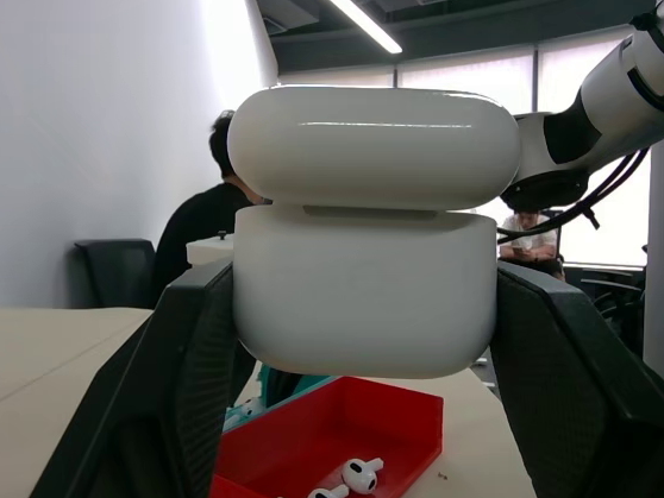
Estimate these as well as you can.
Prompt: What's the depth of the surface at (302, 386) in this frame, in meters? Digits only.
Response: 0.374

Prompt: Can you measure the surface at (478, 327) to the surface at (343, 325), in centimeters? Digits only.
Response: 2.5

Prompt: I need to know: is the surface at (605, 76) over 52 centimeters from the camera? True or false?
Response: false

